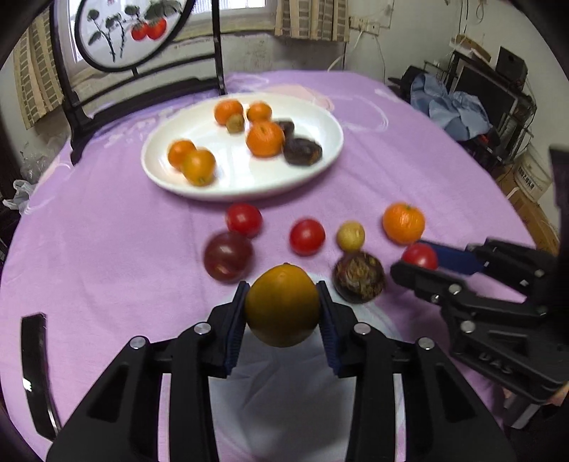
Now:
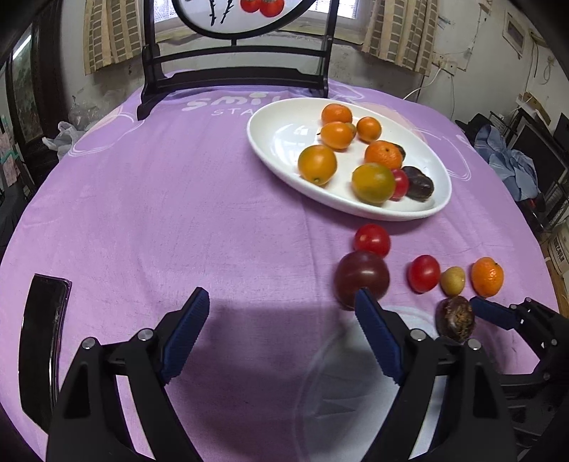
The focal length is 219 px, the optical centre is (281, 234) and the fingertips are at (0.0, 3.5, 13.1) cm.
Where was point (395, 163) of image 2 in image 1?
[274, 139]
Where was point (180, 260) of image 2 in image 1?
[105, 273]
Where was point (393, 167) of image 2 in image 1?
[273, 143]
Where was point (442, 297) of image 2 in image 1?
[340, 255]
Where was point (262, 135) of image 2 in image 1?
[156, 154]
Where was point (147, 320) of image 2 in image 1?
[91, 323]
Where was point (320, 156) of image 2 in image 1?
[197, 158]
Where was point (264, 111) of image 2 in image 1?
[160, 130]
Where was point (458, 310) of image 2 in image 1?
[351, 266]
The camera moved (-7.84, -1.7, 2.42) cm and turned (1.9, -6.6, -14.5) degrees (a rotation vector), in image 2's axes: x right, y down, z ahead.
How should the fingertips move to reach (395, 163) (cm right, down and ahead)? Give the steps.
In image 1: (274, 139)
Lens distortion: too large to triangulate
Estimated depth ≈ 20.1 cm
Right of the camera ≈ 12.1 cm
Down from the camera ≈ -7.5 cm
From the fingertips = (right, down, depth) - fingertips = (12.1, -7.5, 20.1) - (0.0, 3.5, 13.1) = (12.1, -11.0, 7.0) cm
Would closing now pinch that exact spot? no
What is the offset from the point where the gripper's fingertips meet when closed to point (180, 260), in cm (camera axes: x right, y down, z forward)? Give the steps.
In image 1: (105, 273)
Lens distortion: too large to triangulate
Estimated depth ≈ 15.1 cm
Right of the camera ≈ -7.6 cm
Down from the camera ≈ 2.0 cm
From the fingertips = (right, down, depth) - fingertips = (-7.6, 2.0, 15.1) - (0.0, 3.5, 13.1) = (-7.6, -1.5, 2.0) cm
Would closing now pinch that exact spot? no
